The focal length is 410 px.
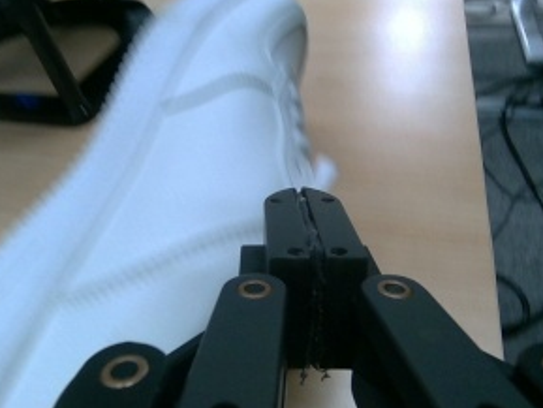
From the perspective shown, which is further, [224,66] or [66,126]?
[66,126]

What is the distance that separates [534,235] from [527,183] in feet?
0.596

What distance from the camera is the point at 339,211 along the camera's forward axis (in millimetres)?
101

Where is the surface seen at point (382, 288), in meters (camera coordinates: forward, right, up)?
(0.075, 0.020, -0.015)

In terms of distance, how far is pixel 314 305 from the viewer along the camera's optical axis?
8.2cm

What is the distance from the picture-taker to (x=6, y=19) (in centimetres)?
25.9

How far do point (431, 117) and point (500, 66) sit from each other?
4.807ft

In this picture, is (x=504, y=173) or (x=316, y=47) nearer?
(x=316, y=47)

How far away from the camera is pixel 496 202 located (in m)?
1.084

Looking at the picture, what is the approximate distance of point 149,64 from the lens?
181mm

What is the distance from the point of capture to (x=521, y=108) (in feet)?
4.340

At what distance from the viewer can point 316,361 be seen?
82 mm

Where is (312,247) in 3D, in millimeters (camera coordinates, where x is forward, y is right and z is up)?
(85, 9, -9)

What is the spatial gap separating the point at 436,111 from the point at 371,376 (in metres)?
0.257

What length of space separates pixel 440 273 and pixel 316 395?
0.282 feet

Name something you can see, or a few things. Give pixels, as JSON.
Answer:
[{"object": "shoe", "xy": [149, 209]}]

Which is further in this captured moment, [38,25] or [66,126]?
[66,126]

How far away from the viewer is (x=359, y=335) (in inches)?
3.08
